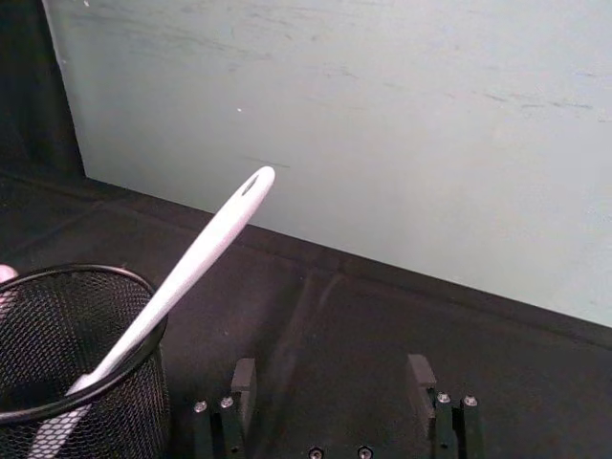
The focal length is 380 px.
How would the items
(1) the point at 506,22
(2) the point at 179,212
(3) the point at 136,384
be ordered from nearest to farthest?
(3) the point at 136,384, (2) the point at 179,212, (1) the point at 506,22

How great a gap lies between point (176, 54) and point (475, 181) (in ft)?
1.92

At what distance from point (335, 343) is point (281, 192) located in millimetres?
492

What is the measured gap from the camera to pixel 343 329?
32.2 cm

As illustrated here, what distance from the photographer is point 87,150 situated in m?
0.88

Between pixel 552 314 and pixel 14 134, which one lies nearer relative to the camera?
pixel 552 314

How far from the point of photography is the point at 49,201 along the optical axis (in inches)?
17.01

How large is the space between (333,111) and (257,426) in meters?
0.53

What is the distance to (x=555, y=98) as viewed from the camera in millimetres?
539

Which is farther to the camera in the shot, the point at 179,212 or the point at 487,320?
the point at 179,212

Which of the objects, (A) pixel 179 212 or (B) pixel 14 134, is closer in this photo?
(A) pixel 179 212

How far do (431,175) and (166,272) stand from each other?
0.47 meters

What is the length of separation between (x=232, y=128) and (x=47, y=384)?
1.961 feet

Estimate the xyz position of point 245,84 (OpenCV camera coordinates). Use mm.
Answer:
(-109, -264, 681)

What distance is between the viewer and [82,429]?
0.15m

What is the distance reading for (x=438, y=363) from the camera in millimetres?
300

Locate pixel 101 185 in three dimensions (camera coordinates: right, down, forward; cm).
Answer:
(-25.4, -5.5, 46.7)

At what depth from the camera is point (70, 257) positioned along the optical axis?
0.36m

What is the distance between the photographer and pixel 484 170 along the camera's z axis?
0.62 m

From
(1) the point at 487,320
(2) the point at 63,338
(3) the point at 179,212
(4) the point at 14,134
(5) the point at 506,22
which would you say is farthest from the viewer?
(4) the point at 14,134

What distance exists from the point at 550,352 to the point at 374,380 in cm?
16.0

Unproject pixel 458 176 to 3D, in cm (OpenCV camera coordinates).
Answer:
(25.9, -9.1, 63.6)

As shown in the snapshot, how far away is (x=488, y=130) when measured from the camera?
0.59 meters
